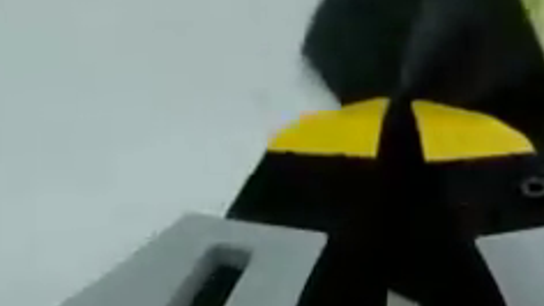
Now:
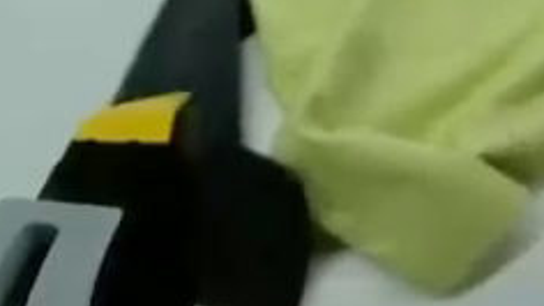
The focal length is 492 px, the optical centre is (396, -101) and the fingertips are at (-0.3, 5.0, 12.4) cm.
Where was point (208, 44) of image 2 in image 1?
[368, 9]
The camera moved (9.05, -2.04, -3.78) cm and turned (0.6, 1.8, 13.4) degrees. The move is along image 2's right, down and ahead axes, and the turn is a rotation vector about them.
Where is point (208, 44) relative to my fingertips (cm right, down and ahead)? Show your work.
In image 1: (368, 9)
Lens distortion: too large to triangulate
Depth ≈ 26.9 cm
Right of the camera ≈ -11.2 cm
Down from the camera ≈ 8.7 cm
From the fingertips = (right, down, depth) - fingertips = (-11.2, 8.7, 26.9) - (-0.3, 5.0, 12.4) = (-10.9, 3.7, 14.5) cm
Between the fingers? no
